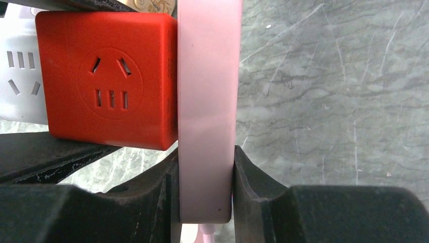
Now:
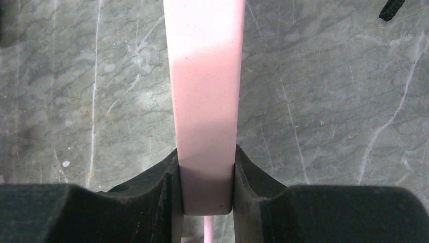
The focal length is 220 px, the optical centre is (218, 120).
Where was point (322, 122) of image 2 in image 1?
[388, 174]
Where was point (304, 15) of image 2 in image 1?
[392, 71]
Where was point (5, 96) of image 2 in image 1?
hidden
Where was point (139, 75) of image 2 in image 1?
hidden
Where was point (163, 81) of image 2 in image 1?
[246, 97]
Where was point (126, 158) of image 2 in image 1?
hidden
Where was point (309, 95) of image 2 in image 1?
[380, 144]
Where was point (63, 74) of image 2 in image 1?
hidden
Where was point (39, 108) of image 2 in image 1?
hidden
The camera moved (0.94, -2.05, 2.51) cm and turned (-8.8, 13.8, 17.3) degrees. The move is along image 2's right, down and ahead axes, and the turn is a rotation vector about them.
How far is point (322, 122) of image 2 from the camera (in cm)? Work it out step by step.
Same point in image 1: (388, 174)
Lens distortion: small
Without the rotation = (388, 174) rotated by (8.8, -13.8, -17.3) degrees = (317, 97)
Shift in y = 97 - 122 = -25 px
Pixels from centre = 97 - 120 = -23 px
Depth = (focal length * move down - pixels from centre * move ahead) / shift = (220 * (-2.05) - (-23) * 2.51) / (-25) = (-451 - (-57.73)) / (-25) = -393.27 / (-25) = 15.7 cm
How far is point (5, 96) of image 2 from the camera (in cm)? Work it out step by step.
Same point in image 1: hidden, so can't triangulate
Depth by eye ≈ 19.8 cm
